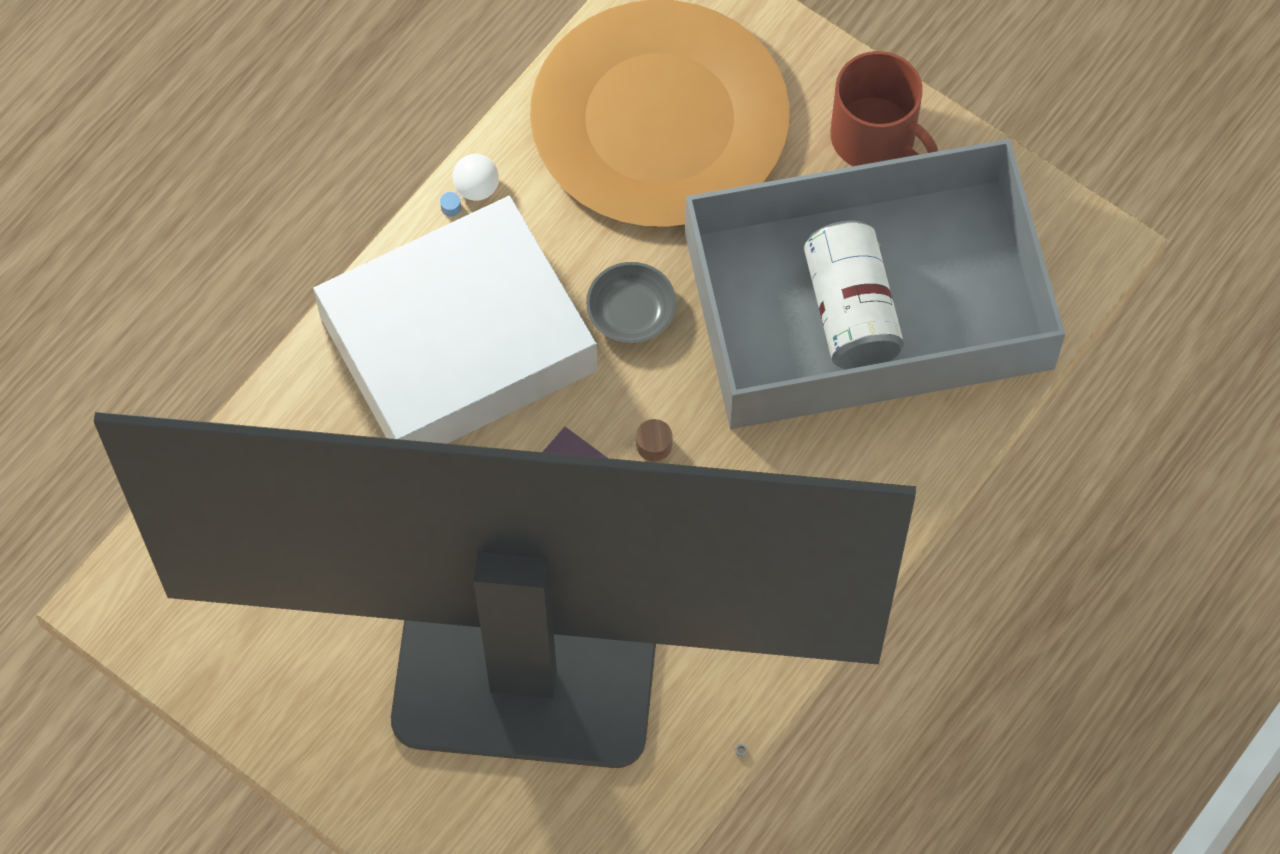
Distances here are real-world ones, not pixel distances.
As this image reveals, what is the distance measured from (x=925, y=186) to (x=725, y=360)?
28.2 cm

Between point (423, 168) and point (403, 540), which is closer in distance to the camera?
point (403, 540)

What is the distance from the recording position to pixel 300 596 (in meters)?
2.476

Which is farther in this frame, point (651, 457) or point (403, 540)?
point (651, 457)

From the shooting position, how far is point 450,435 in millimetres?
2665

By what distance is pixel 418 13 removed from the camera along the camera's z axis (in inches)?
150.55

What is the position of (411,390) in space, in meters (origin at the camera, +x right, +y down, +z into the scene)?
(-0.201, -0.032, 2.634)

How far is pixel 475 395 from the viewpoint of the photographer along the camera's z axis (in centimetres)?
263.2

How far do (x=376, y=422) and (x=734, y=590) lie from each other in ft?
1.536

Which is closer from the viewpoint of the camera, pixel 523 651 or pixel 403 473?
pixel 403 473

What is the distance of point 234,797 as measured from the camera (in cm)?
340.9

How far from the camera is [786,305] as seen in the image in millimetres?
2729

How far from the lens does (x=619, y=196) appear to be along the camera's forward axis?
2.764m

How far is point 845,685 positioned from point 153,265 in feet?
3.271

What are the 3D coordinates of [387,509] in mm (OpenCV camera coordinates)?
(-192, 63, 2277)

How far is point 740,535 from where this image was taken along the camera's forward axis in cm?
225.4

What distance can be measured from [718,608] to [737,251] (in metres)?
0.464
